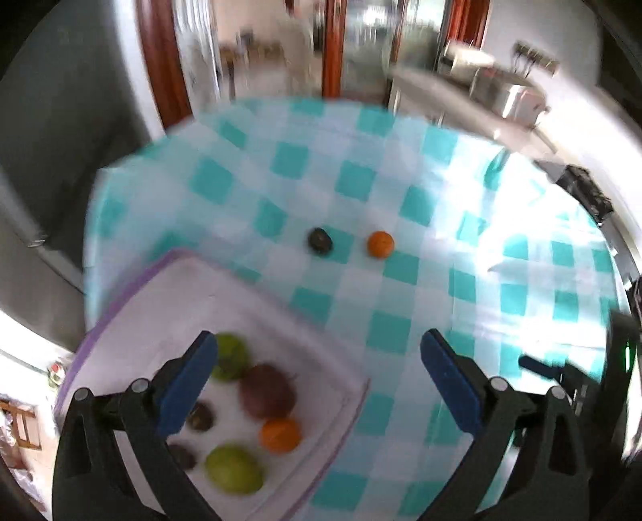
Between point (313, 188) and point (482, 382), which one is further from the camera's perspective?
point (313, 188)

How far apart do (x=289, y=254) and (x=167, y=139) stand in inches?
10.30

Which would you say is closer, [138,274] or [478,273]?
[138,274]

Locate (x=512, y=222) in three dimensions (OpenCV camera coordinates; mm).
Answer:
(372, -86, 365)

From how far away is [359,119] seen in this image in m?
0.356

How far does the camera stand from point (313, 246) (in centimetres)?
37.9

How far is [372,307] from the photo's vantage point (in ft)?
1.118

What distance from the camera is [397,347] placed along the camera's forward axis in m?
0.309

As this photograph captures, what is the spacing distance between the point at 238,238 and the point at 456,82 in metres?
1.180

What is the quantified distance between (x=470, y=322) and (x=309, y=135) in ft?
1.337

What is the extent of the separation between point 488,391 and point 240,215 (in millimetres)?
378

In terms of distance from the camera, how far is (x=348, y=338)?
0.315 metres

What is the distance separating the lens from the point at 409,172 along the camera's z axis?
0.378 m

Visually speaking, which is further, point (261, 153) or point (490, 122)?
point (490, 122)

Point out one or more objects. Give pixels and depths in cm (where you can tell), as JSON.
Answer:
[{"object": "dark red tomato", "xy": [267, 391], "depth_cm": 23.0}, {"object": "dark round fruit", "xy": [320, 241], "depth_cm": 37.2}, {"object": "orange fruit", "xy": [380, 243], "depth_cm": 37.2}, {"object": "dark grey cabinet", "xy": [48, 160]}]

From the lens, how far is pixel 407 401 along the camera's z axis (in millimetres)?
268

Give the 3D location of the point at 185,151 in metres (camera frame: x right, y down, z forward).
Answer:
(-0.193, -0.166, 0.287)

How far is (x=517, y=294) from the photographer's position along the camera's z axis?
344mm
